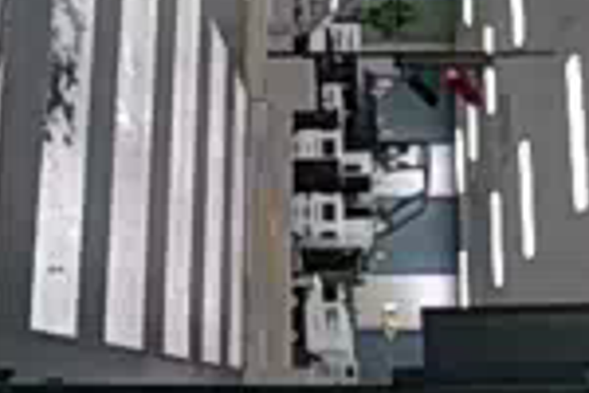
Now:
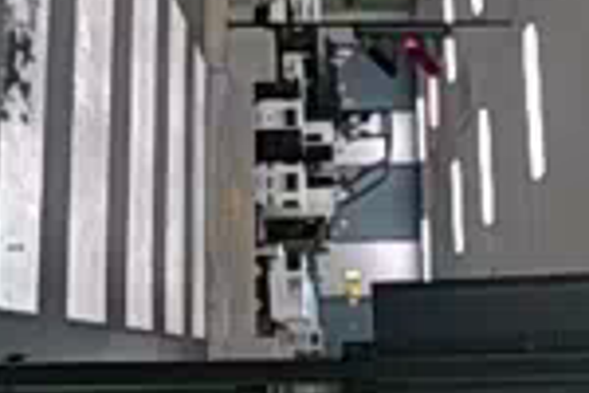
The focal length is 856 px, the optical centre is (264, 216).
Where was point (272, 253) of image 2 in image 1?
[309, 284]
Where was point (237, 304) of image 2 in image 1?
[273, 335]
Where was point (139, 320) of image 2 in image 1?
[176, 347]
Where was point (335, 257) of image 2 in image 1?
[372, 289]
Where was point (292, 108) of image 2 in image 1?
[331, 138]
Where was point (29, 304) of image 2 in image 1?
[67, 328]
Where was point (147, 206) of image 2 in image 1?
[185, 233]
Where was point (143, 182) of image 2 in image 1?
[182, 209]
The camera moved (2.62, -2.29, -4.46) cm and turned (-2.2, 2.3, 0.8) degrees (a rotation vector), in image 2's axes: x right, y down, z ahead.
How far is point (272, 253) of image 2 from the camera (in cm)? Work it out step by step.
In image 1: (309, 284)
Lens distortion: small
Without the rotation = (309, 284) rotated by (2.2, -2.3, -0.8) degrees = (275, 251)
Shift in x = 275 − 272 = 3 px, too small to triangulate
Depth ≈ 977.1 cm
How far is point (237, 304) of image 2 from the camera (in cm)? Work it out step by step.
In image 1: (273, 335)
Lens distortion: small
Without the rotation = (273, 335) rotated by (2.2, -2.3, -0.8) degrees = (240, 302)
Shift in x = 240 − 237 = 3 px, too small to triangulate
Depth ≈ 782.4 cm
